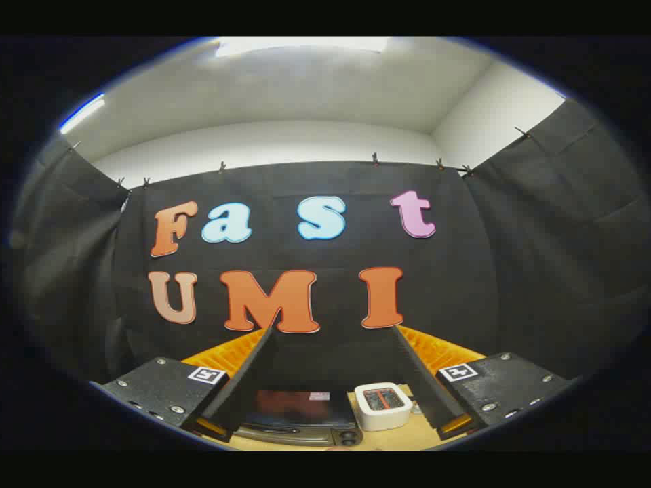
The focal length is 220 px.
the surface at (x=256, y=299) camera distance: 867 millimetres
the surface at (x=324, y=291)–the surface at (x=377, y=236) distance: 373 millimetres
depth to the surface at (x=377, y=236): 1001 millimetres
